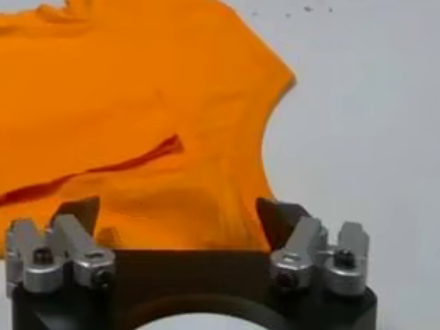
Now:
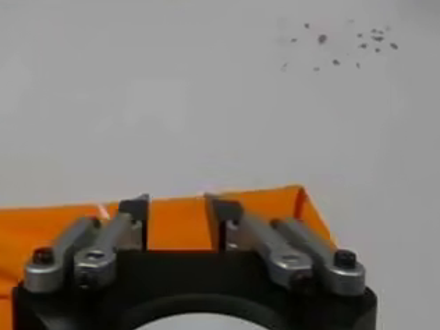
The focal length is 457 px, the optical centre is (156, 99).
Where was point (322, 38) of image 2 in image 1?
out of view
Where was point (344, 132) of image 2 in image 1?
[321, 66]
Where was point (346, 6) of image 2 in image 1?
out of view
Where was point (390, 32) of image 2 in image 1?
out of view
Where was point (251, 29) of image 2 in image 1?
out of view
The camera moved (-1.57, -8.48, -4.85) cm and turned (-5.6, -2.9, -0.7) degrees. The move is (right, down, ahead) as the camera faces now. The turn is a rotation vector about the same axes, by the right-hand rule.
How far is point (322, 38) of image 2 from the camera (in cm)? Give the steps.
Match in image 1: out of view, so can't triangulate
Depth by eye ~ 49.1 cm
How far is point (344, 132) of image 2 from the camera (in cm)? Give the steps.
Match in image 1: (321, 66)
Lens distortion: small
Corrected for the turn = (321, 66) rotated by (5.6, 2.9, 0.7) degrees = (351, 22)
Parallax in y = 22 - 132 = -110 px
Pixels from centre = 22 - 99 = -77 px
Depth = (focal length * move down - pixels from centre * move ahead) / parallax = (457 * (-8.48) - (-77) * (-4.85)) / (-110) = (-3875.36 - 373.45) / (-110) = -4248.81 / (-110) = 38.6 cm
